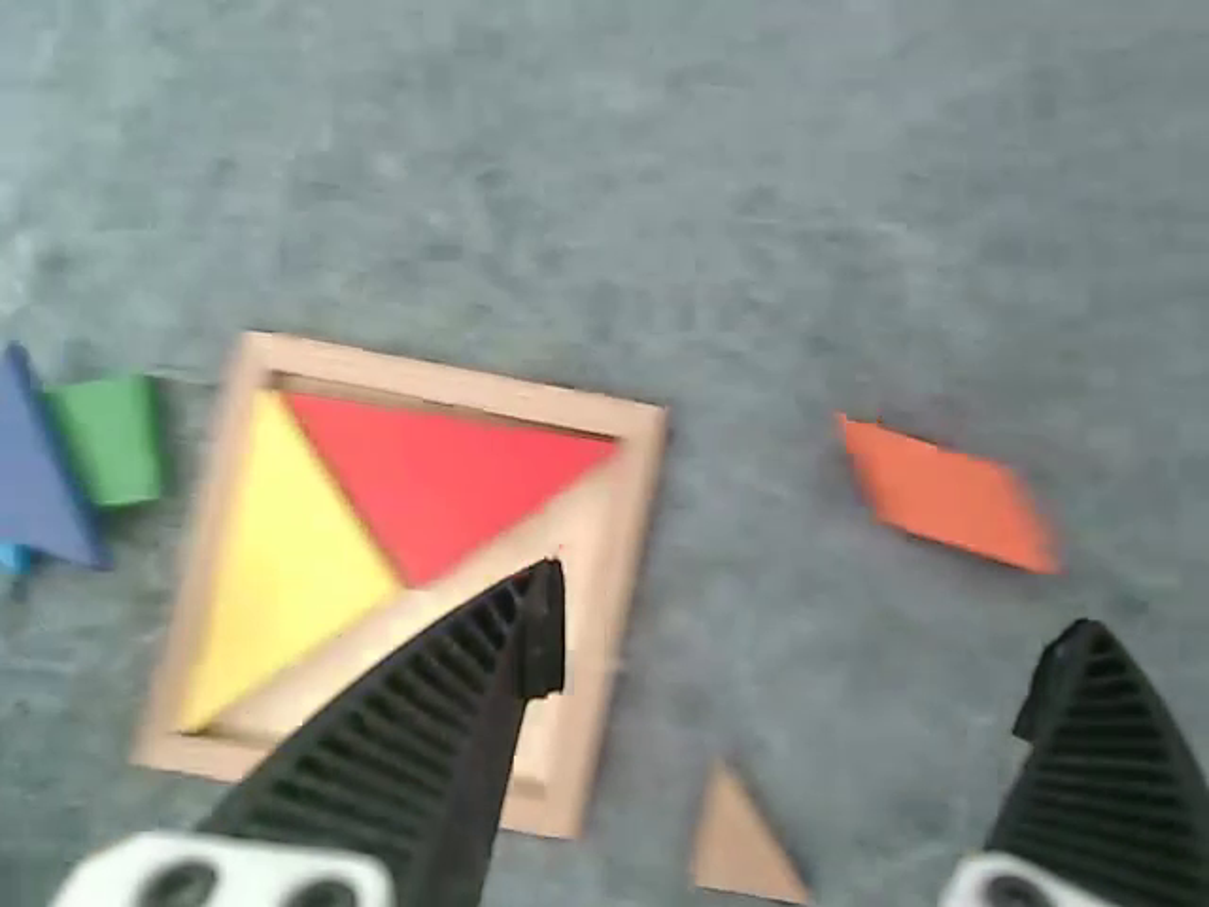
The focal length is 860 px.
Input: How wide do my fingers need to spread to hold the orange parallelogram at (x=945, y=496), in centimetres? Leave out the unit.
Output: 2.9
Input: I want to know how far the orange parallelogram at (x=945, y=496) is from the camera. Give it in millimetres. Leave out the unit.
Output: 247
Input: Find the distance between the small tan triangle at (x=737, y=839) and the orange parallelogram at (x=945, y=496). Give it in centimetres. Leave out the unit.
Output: 11.4
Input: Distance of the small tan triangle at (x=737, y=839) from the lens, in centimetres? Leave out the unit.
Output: 24.3
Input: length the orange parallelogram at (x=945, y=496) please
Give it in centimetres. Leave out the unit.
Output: 6.2
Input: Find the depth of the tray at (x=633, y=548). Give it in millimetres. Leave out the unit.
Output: 248
